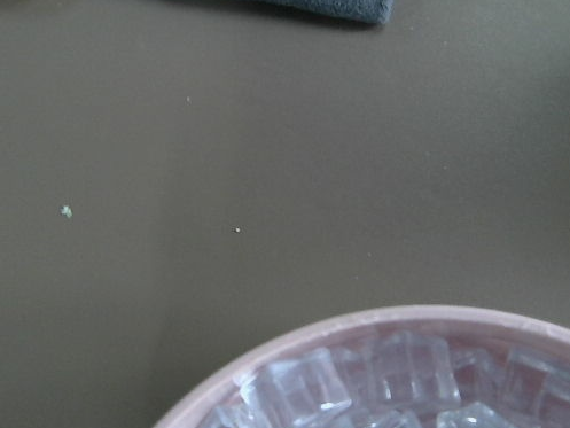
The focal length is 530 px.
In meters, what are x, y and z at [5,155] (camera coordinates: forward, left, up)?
(0.267, 0.140, 0.029)

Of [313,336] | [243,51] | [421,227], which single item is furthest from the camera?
[243,51]

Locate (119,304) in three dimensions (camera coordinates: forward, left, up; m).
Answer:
(0.251, 0.077, -0.042)

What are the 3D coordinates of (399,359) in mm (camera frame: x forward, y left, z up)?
(165, -36, -45)

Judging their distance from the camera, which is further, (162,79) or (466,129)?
(162,79)

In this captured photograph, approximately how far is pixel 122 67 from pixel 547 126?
0.671 feet

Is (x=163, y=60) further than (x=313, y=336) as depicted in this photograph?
Yes

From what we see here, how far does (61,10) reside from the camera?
0.897 feet

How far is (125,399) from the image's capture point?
24.5cm

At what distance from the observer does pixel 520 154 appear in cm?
23.6

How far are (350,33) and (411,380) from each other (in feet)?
0.54

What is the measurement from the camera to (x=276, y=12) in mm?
259

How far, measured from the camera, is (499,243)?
0.23 metres

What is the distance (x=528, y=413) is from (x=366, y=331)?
5.8cm

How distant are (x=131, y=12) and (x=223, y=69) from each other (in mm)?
58

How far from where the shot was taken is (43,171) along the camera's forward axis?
0.865 ft

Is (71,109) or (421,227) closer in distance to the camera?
(421,227)

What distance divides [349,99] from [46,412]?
7.98 inches

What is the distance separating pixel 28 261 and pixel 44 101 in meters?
0.08

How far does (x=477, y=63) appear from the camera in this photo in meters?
0.24

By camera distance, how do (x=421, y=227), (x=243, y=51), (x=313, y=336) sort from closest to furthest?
1. (x=313, y=336)
2. (x=421, y=227)
3. (x=243, y=51)

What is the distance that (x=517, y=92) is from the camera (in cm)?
24.0

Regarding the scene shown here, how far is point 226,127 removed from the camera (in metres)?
0.26
